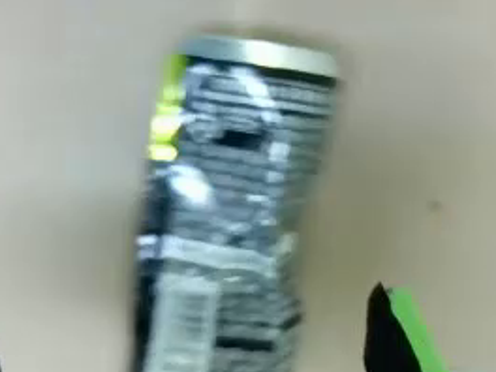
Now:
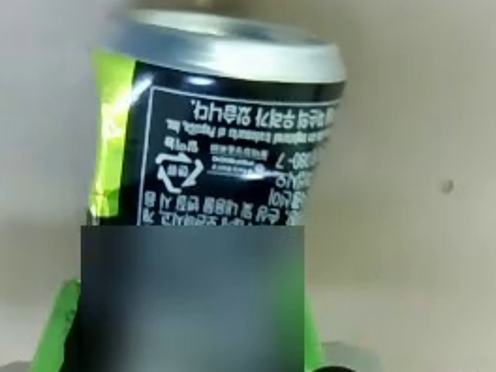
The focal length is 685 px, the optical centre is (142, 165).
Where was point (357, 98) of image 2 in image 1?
[369, 130]
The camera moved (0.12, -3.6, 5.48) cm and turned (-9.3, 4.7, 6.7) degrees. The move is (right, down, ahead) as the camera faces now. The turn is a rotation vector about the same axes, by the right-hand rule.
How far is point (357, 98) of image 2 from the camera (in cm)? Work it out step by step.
Same point in image 1: (369, 130)
Lens distortion: too large to triangulate
Depth by eye: about 14.9 cm
